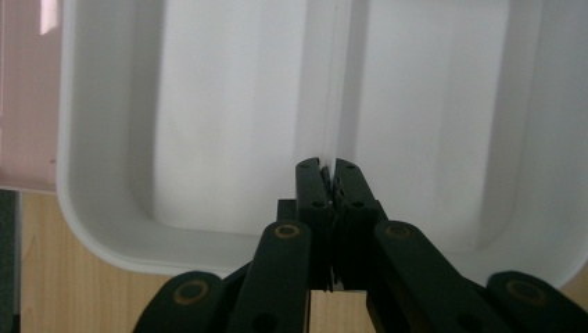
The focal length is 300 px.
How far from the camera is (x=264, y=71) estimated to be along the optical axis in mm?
177

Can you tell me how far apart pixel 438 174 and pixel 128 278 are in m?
0.33

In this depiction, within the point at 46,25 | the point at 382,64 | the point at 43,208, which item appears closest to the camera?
the point at 382,64

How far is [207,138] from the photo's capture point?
7.02 inches

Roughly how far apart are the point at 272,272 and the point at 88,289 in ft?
1.23

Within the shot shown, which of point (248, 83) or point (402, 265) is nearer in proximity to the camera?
point (402, 265)

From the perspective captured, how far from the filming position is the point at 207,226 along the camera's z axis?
17.7 cm

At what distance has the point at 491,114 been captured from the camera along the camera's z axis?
0.574 feet

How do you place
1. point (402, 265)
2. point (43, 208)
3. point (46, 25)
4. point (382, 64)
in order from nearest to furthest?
point (402, 265)
point (382, 64)
point (46, 25)
point (43, 208)

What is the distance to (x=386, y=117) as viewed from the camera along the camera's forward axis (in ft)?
0.57

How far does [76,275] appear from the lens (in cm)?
33.6

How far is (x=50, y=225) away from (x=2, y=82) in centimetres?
16.3

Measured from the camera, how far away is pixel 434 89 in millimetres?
175

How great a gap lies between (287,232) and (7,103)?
1.029ft

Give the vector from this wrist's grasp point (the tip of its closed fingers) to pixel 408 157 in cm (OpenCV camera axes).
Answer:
(5.7, -1.3, 6.2)

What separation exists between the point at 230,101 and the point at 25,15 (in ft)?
0.73

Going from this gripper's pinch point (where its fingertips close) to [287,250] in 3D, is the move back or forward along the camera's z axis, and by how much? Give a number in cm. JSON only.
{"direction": "back", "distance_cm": 4.7}

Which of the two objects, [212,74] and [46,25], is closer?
[212,74]

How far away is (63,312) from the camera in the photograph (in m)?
0.34

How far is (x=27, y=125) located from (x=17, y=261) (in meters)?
0.19

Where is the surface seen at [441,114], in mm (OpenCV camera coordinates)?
(86, -31, 175)

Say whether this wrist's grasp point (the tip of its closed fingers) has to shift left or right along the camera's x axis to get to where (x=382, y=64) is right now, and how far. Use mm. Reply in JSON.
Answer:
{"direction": "right", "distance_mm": 41}

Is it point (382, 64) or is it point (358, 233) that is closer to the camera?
point (358, 233)

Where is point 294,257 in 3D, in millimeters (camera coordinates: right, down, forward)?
(0, 20, 65)

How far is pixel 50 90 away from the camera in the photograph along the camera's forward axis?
0.26 meters

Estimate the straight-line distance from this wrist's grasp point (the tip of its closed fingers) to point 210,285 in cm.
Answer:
6.3

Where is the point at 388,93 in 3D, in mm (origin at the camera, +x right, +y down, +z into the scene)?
(55, -42, 174)
